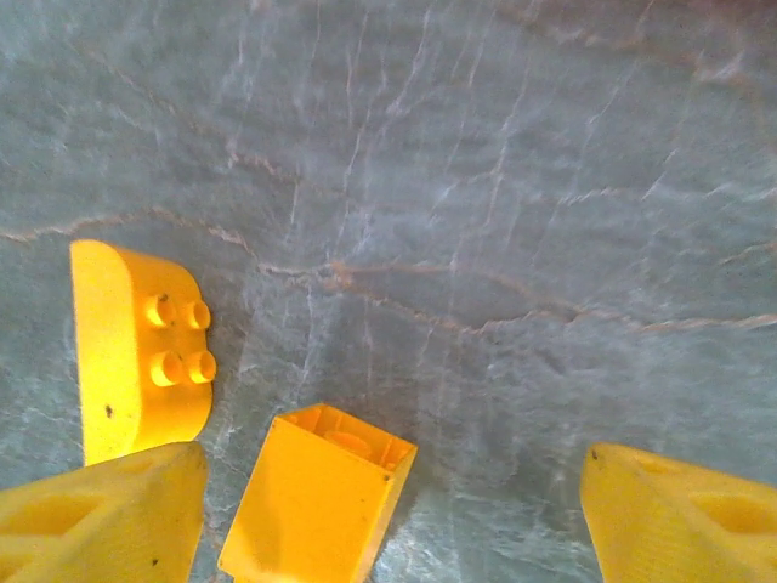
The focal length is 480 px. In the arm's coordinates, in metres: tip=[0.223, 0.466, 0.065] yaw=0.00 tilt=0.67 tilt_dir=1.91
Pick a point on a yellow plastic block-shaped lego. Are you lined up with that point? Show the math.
Yellow plastic block-shaped lego: at (319, 498)
Spot straight below the gripper: (433, 436)
Error right in the image ≈ -0.021 m
Error up in the image ≈ -0.011 m
Image right, in the arm's axes = (cos(yaw), sin(yaw)) = (cos(0.00), sin(0.00)) = (1.000, 0.000)
Image up, in the arm's axes = (-sin(yaw), cos(yaw)) = (0.000, 1.000)
Move = error right × image right + error up × image up = -0.021 × (1.000, 0.000) + (-0.011) × (0.000, 1.000) = (-0.021, -0.011) m
New position = tip + move = (0.223, 0.466) + (-0.021, -0.011) = (0.202, 0.455) m
Distance to move = √((-0.021)² + (-0.011)²) = 0.024 m
Lined up (within 0.02 m)? 0.024 ≥ 0.02, so no
